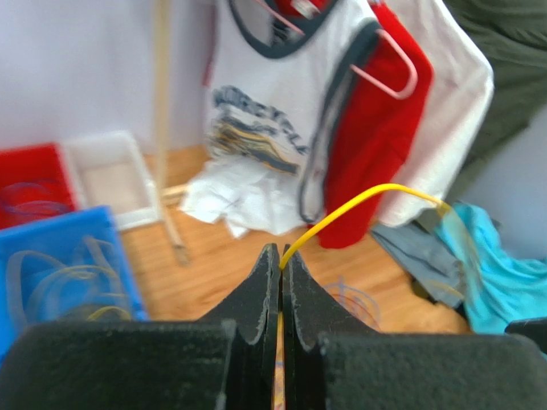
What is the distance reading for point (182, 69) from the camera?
0.665 meters

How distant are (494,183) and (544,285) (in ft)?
0.719

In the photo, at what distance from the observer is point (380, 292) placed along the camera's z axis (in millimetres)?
695

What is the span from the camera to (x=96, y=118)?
658mm

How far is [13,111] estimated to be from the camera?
581 mm

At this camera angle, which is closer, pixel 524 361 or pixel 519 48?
pixel 524 361

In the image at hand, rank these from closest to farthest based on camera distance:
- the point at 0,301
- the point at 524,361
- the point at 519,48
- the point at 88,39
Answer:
the point at 524,361 < the point at 0,301 < the point at 88,39 < the point at 519,48

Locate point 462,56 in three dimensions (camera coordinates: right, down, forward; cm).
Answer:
(20.9, -16.5, 40.2)

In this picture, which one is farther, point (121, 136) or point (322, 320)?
point (121, 136)

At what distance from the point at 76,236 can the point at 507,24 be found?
2.480 ft

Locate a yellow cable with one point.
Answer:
(350,203)

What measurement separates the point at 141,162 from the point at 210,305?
0.281 metres

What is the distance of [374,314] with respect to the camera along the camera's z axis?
66.5 cm

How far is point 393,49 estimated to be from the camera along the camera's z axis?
34.4cm

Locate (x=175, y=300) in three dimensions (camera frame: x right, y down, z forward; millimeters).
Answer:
(-160, 155, 604)

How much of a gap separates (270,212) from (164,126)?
0.266 meters

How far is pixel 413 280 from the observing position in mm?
726

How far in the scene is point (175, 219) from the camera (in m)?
0.696
